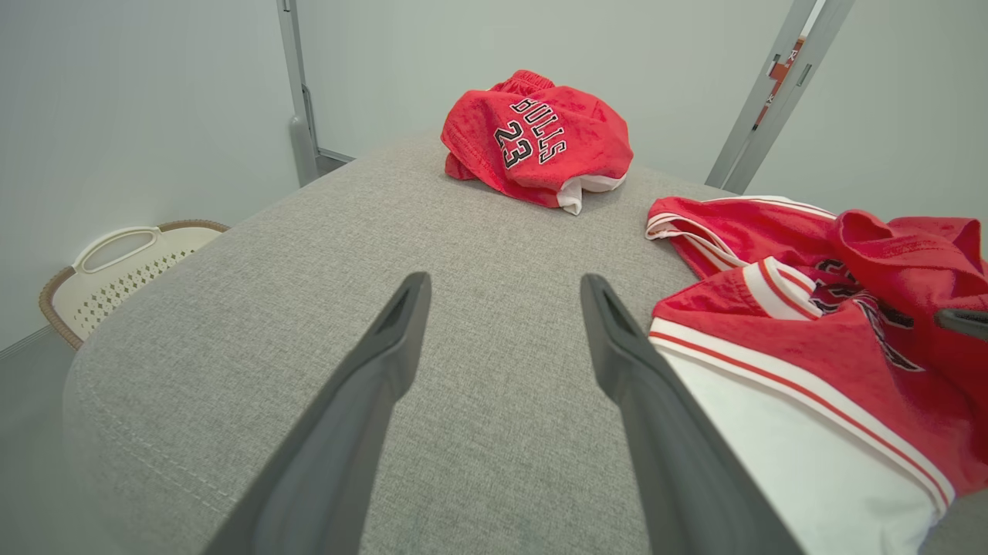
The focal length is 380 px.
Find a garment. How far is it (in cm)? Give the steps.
Position in the image: (533, 137)
Edge pixels: (450, 110), (627, 170)
Span in pixels = √((627 - 450)² + (170 - 110)²) = 187 px
True span ≈ 16.8 cm
Distance from the camera = focal length · true span / span in pixels = 380 · 16.8 / 187 = 34.1 cm
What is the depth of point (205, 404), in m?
0.188
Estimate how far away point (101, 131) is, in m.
0.468
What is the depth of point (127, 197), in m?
0.525
